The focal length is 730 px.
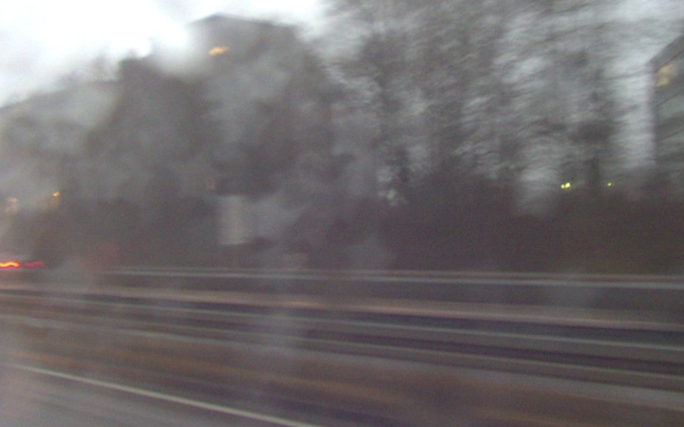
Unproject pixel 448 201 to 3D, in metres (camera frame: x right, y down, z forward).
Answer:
(4.25, -0.44, 29.71)

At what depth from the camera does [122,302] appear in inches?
436

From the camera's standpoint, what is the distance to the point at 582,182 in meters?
27.0

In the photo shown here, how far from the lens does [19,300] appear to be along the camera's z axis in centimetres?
1140

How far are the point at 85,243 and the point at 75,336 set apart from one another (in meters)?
34.6

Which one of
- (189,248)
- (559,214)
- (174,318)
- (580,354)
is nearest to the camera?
(580,354)

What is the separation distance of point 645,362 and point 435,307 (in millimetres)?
2017

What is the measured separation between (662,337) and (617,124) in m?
20.5

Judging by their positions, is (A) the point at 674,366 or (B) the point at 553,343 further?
(B) the point at 553,343

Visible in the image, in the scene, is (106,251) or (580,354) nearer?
(580,354)

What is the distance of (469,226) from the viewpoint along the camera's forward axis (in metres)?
33.3

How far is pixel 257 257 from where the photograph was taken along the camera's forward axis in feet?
98.4

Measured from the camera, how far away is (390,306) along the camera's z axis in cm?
719

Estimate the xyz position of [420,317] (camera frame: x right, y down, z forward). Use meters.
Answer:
(0.79, 1.04, 7.46)

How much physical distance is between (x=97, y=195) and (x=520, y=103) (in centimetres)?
3397

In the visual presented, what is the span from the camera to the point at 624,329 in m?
6.20

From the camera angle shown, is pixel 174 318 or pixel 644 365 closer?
pixel 644 365

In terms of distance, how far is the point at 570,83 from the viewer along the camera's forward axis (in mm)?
26995

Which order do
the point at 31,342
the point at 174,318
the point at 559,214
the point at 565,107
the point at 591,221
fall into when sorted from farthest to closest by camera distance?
the point at 559,214 → the point at 565,107 → the point at 591,221 → the point at 31,342 → the point at 174,318

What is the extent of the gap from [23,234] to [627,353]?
183 ft

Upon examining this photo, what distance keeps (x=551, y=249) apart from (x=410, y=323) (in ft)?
73.8

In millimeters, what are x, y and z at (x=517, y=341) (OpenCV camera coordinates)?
(1446, 1035, 6056)

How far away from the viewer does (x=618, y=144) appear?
28566 millimetres
